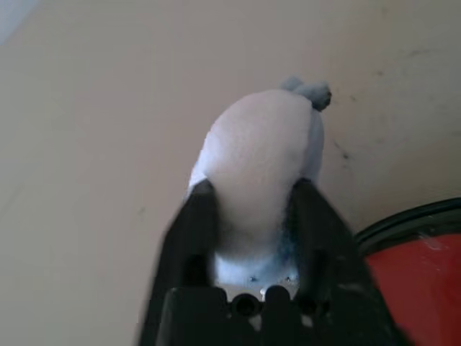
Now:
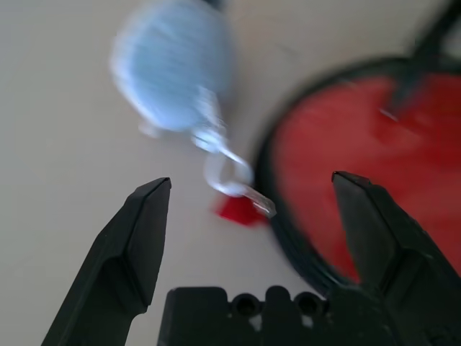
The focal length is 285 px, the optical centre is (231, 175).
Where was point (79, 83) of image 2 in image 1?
[117, 194]
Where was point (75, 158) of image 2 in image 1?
[99, 295]
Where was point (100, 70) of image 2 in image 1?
[136, 178]
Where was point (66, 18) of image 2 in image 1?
[119, 111]
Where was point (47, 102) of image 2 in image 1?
[88, 217]
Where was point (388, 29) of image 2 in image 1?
out of view
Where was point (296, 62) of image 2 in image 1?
[348, 176]
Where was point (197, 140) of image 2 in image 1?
hidden
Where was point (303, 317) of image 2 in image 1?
on the gripper
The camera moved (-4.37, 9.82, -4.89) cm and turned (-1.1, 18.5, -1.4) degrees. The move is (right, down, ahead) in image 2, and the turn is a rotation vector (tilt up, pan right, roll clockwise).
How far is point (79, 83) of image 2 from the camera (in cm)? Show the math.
Same point in image 1: (117, 194)
Lens distortion: small
Without the rotation = (117, 194) rotated by (1.1, -18.5, 1.4) degrees = (-11, 187)
Parallax in y = 187 − 83 = 104 px
Pixels from centre = 187 − 175 = 12 px
Depth = (focal length × move down − pixels from centre × move ahead) / parallax = (285 × 9.82 − 12 × (-4.89)) / 104 = (2798.7 − (-58.68)) / 104 = 2857.38 / 104 = 27.5 cm
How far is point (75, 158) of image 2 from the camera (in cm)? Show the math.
Same point in image 1: (99, 295)
Lens distortion: small
Without the rotation = (99, 295) rotated by (1.1, -18.5, 1.4) degrees = (-40, 312)
Parallax in y = 312 − 158 = 154 px
Pixels from centre = 312 − 175 = 137 px
Depth = (focal length × move down − pixels from centre × move ahead) / parallax = (285 × 9.82 − 137 × (-4.89)) / 154 = (2798.7 − (-669.93)) / 154 = 3468.63 / 154 = 22.5 cm
